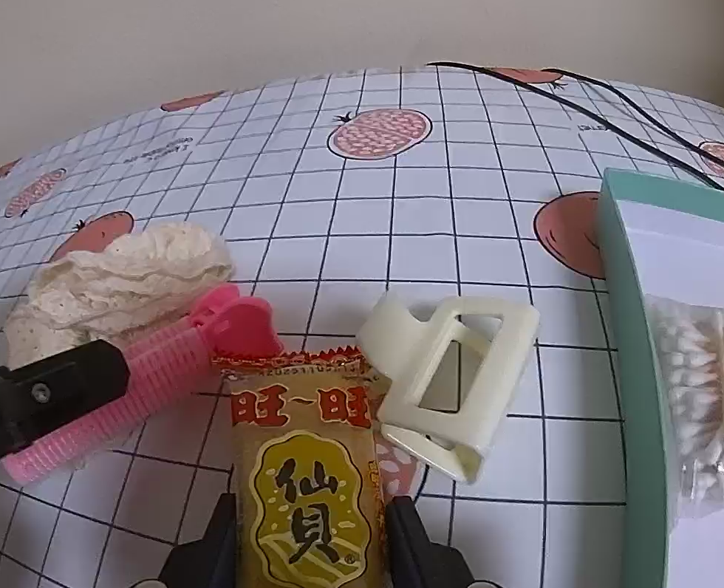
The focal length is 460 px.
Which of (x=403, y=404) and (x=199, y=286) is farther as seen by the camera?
(x=199, y=286)

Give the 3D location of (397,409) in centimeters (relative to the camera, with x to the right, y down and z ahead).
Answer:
(1.0, 3.2, 12.3)

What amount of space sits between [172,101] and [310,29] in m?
0.166

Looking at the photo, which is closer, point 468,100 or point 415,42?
point 468,100

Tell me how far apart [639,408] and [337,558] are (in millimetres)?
100

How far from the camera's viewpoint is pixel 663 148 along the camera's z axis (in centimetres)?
24.7

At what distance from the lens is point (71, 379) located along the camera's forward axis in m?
0.100

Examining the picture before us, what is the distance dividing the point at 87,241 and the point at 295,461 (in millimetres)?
234

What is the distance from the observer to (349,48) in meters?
0.382

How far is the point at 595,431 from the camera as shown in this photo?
13.3cm

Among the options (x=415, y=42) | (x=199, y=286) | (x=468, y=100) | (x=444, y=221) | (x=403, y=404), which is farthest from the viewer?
(x=415, y=42)

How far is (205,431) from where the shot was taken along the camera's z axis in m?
0.152

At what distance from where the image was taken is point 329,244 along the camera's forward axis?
0.689 feet

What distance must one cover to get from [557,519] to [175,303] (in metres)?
0.150

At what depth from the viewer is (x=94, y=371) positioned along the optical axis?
0.109 m

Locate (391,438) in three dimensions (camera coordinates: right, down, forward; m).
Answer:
(0.009, 0.042, 0.127)

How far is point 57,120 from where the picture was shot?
439 millimetres

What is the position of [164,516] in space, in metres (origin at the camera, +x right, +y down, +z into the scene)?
(-0.067, 0.074, 0.130)

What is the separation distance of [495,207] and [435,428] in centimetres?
13.6

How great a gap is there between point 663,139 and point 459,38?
196 mm

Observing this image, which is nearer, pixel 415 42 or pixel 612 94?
pixel 612 94

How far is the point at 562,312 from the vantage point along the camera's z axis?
16.7 cm

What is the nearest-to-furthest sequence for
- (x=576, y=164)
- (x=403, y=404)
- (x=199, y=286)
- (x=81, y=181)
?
1. (x=403, y=404)
2. (x=199, y=286)
3. (x=576, y=164)
4. (x=81, y=181)
